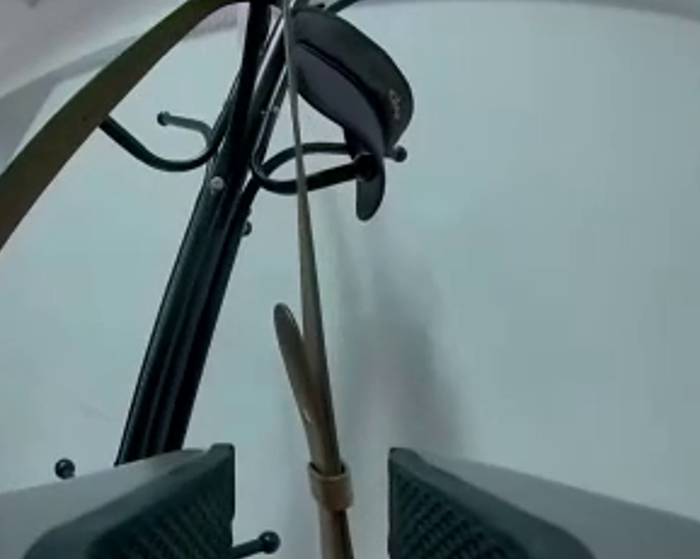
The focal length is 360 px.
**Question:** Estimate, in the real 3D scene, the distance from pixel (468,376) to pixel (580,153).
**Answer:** Around 41.1 centimetres, point to point.

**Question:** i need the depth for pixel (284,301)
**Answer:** About 56.9 centimetres.

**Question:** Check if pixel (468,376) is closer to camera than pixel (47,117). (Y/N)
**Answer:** Y

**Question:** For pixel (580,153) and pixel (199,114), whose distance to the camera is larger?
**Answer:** I'd go with pixel (199,114).

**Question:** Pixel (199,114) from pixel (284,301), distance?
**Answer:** approx 54.4 centimetres

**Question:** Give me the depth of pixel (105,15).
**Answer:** 116.8 centimetres from the camera.

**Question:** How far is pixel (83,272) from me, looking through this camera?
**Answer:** Roughly 69.9 centimetres.

